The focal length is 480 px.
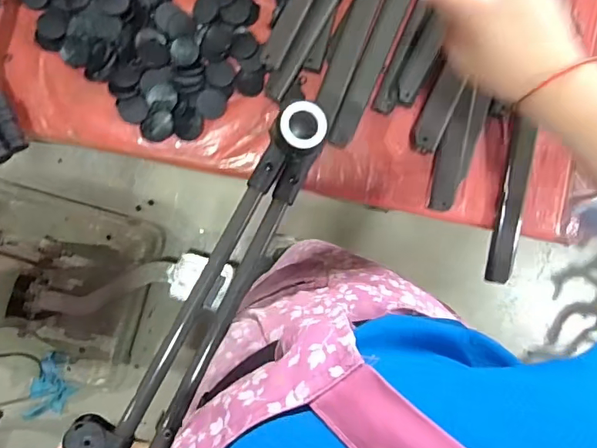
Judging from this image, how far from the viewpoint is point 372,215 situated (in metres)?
1.39

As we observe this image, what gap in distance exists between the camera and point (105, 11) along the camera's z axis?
540 mm

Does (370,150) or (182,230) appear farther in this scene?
(182,230)

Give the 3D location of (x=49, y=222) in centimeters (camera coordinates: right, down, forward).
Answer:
(-67.2, -0.4, 123.4)

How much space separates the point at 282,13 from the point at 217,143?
165 mm

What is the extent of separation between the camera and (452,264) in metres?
1.34

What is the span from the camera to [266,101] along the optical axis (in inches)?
22.23

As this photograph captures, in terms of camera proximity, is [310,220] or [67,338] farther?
[310,220]

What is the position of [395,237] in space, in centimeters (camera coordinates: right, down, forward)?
(27.4, 3.7, 138.9)

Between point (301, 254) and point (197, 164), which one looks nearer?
point (197, 164)

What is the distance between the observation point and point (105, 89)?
540mm

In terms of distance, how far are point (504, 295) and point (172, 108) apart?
51.13 inches

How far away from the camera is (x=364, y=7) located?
1.794 ft

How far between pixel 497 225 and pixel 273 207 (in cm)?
27.8

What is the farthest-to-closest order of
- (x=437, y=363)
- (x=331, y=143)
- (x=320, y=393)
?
(x=331, y=143) > (x=437, y=363) > (x=320, y=393)

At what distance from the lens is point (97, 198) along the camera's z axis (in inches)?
51.80

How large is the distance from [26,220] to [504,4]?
1238mm

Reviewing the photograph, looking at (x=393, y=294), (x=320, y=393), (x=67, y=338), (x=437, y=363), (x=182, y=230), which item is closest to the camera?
(x=320, y=393)

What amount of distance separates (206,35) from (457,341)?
1.395ft

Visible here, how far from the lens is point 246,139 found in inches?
22.41

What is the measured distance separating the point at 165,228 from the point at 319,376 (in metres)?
1.18

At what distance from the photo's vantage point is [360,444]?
0.710 ft

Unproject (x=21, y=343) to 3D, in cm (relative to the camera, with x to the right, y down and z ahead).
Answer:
(-69.2, 29.7, 113.5)
